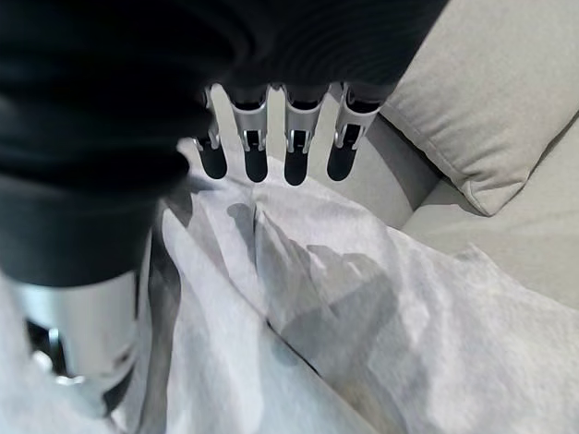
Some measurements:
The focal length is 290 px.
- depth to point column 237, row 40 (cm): 5.6
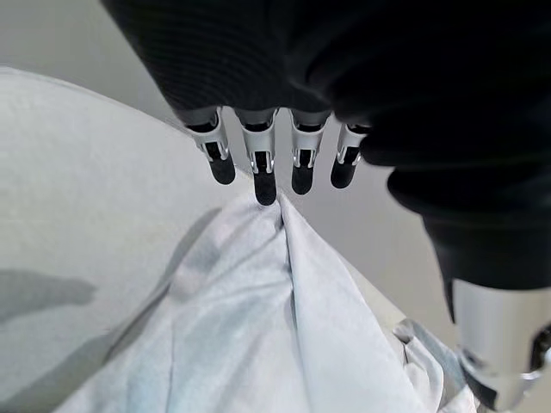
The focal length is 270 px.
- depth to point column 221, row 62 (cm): 6.5
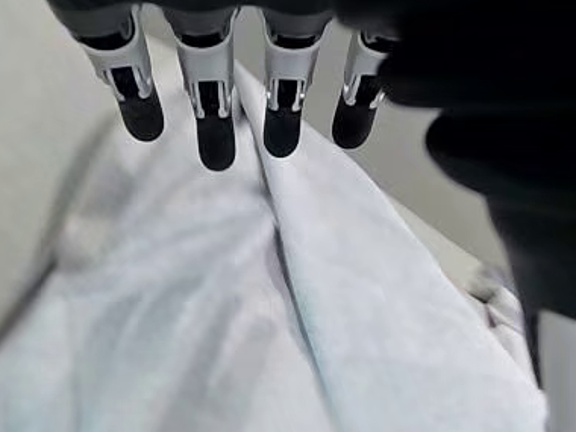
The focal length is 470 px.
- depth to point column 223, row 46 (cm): 12.7
